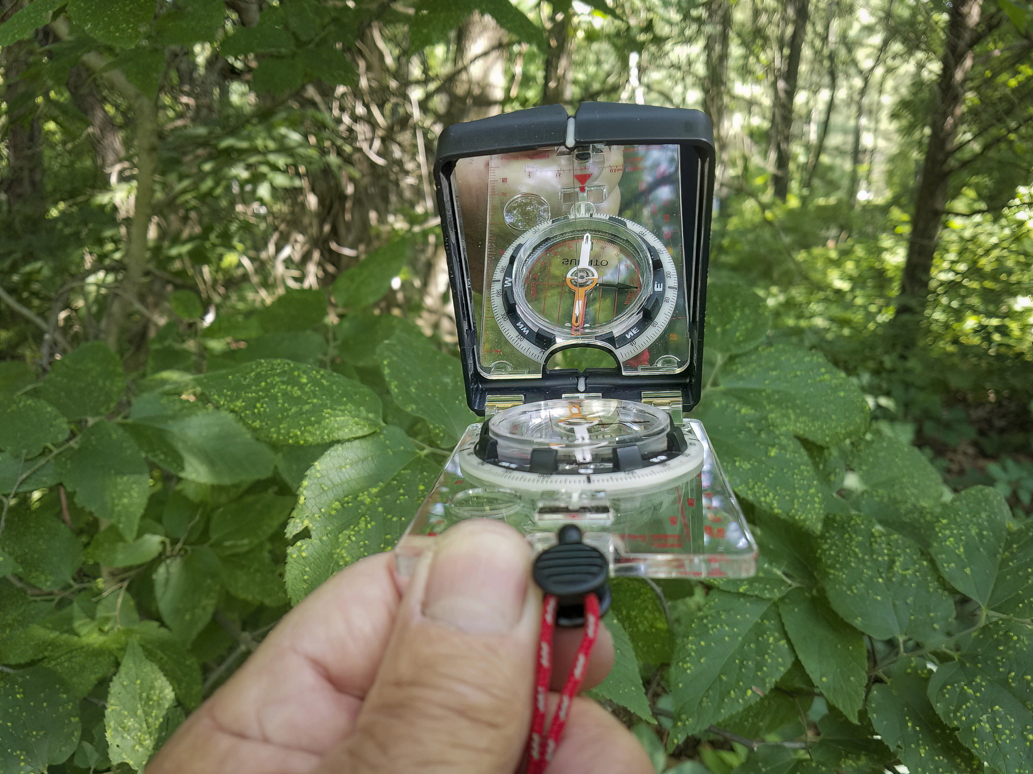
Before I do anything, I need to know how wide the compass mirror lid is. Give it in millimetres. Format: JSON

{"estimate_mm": 63}

